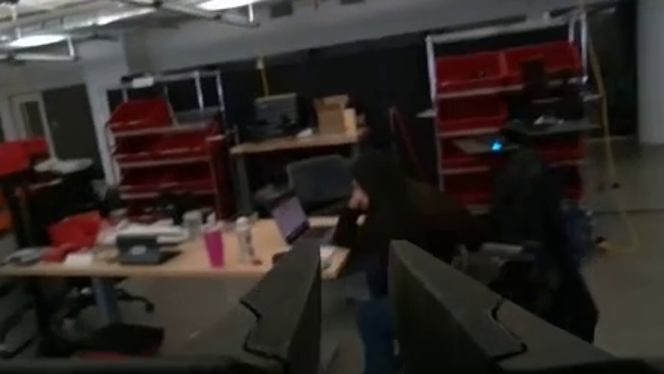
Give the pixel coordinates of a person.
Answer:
(405,231)

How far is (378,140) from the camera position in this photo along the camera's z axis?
15.879ft

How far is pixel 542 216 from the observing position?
1815 mm

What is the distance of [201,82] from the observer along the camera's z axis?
16.478ft

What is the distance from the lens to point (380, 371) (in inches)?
87.76

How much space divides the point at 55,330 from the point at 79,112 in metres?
3.31

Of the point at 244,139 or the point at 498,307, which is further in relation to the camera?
the point at 244,139

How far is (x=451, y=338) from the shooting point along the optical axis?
2.81 inches

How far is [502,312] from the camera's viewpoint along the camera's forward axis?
7.1cm

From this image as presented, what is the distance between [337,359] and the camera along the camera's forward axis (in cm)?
267.1

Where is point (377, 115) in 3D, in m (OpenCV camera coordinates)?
(0.444, -0.711, 4.819)

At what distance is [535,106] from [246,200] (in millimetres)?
2850

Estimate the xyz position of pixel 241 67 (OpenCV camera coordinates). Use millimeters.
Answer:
(-959, -1262, 5062)

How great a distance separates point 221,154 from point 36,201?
2.37 meters

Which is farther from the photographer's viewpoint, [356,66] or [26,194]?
[356,66]

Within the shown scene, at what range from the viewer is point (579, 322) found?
1.74 metres

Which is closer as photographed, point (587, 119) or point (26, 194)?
point (26, 194)

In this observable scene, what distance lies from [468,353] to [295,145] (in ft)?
15.02
